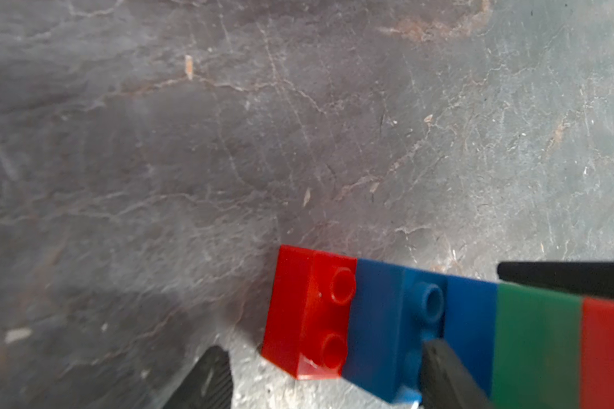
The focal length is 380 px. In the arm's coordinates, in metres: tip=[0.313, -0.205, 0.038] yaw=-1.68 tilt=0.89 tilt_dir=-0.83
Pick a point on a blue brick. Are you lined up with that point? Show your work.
Blue brick: at (379, 334)
Where the gripper would land, going straight down: (296, 357)
Error right in the picture: about 0.016 m
Error up in the picture: about 0.006 m
Picture right, in the arm's axes = (cos(yaw), sin(yaw)) = (cos(-1.68), sin(-1.68)) = (-0.109, -0.994)
Picture up, in the arm's axes = (-sin(yaw), cos(yaw)) = (0.994, -0.109)
Move = error right * picture right + error up * picture up = 0.016 * (-0.109, -0.994) + 0.006 * (0.994, -0.109) = (0.004, -0.017) m
Target = tip + move = (0.313, -0.205) + (0.004, -0.017) = (0.317, -0.222) m
Distance to move = sqrt(0.004^2 + (-0.017)^2) = 0.017 m
Lined up (within 0.02 m)? 0.017 < 0.02, so yes
